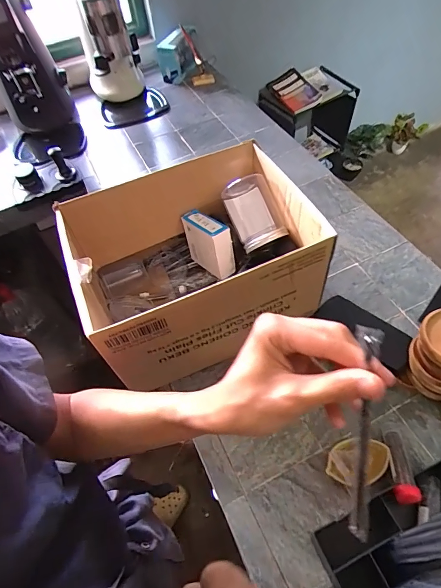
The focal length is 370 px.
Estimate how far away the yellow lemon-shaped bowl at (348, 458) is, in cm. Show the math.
Opposite edges: (326, 463), (389, 462)
Real size ≈ 10.0 cm
Size in the image = √((389 - 326)² + (463 - 462)²) = 63 px
Distance from the camera = focal length · real size / size in the image = 370 · 10.0 / 63 = 58.7 cm
